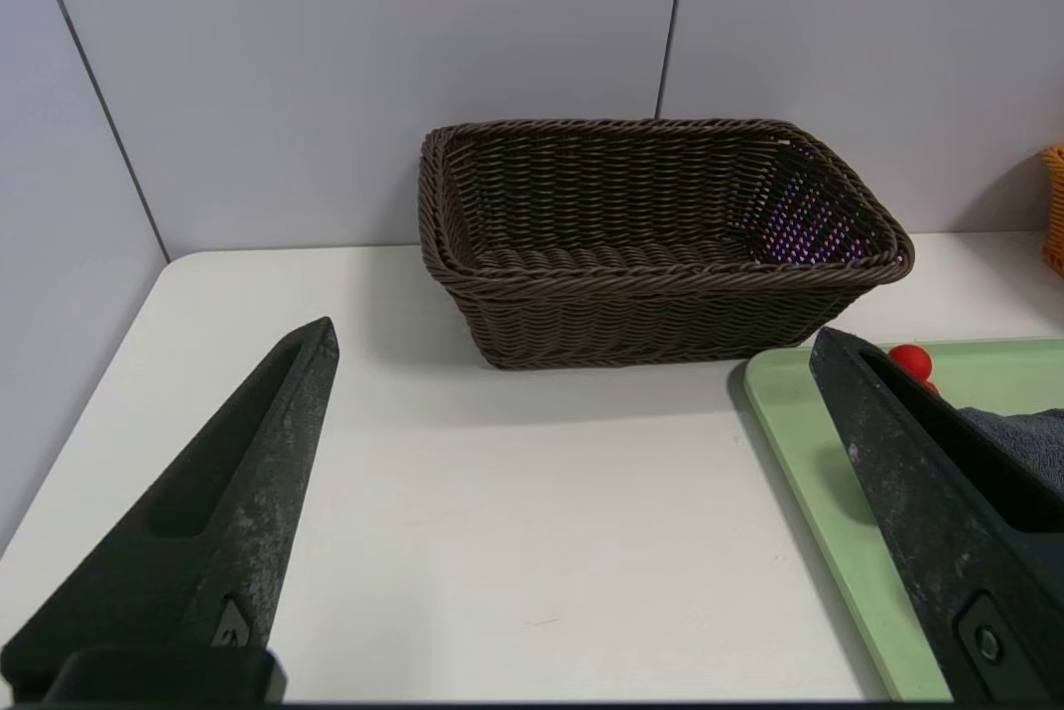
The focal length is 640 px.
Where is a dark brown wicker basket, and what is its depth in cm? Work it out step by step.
Pixel: (664, 318)
Edges: (420, 248), (907, 233)
Size in pixels = sqrt((907 - 420)^2 + (248 - 233)^2) = 487 px
Actual size: about 29.5 cm
Depth = focal length * actual size / size in pixels = 640 * 29.5 / 487 = 38.8 cm
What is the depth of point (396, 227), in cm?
54.0
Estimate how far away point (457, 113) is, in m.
0.478
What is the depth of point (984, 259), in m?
0.558
